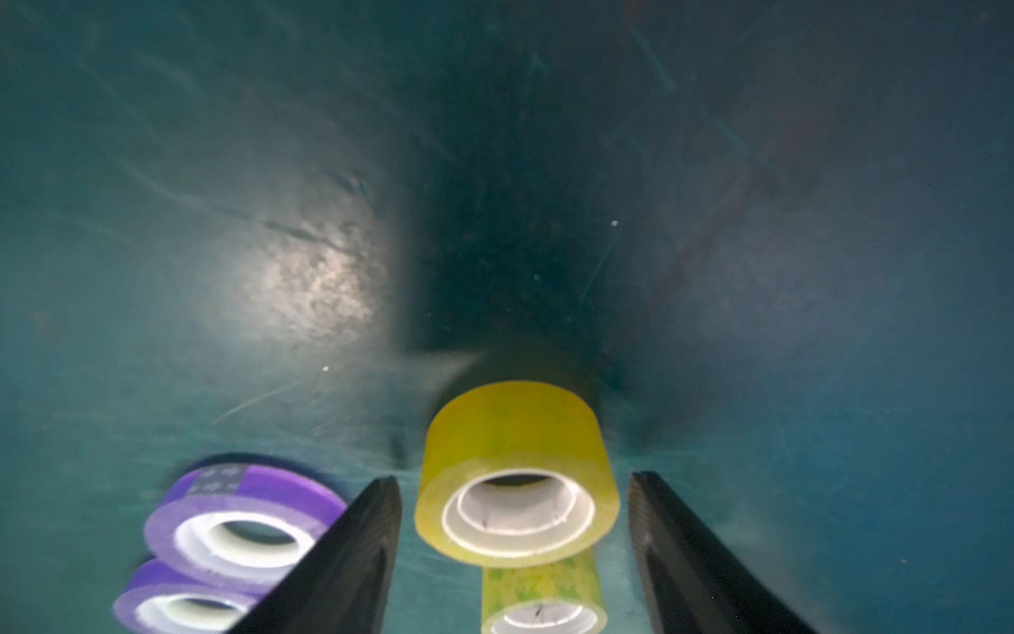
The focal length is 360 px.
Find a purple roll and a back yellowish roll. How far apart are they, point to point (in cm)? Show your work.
Purple roll: at (223, 498), depth ≈ 9.2 cm
Back yellowish roll: at (515, 430), depth ≈ 7.9 cm
Offset in the image plane ≈ 7.8 cm
Depth offset = 9.2 − 7.9 = 1.3 cm
Straight-line distance = √(offset in the image plane² + depth offset²) = √(7.8² + 1.3²) = 7.9 cm
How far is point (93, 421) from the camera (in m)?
0.087
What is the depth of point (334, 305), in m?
0.075
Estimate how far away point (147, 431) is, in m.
0.089
